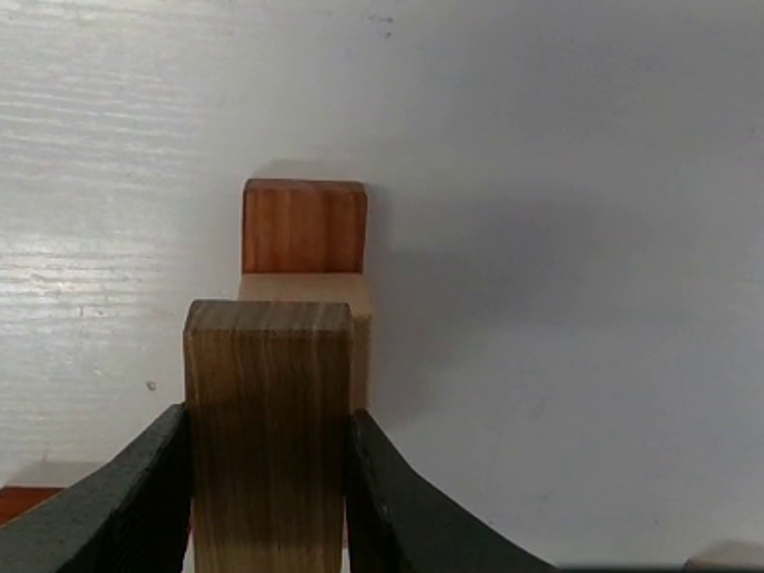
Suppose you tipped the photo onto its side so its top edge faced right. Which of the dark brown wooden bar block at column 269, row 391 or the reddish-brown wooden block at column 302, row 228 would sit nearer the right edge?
The reddish-brown wooden block
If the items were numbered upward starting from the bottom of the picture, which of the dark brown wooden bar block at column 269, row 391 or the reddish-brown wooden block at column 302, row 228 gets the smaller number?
The dark brown wooden bar block
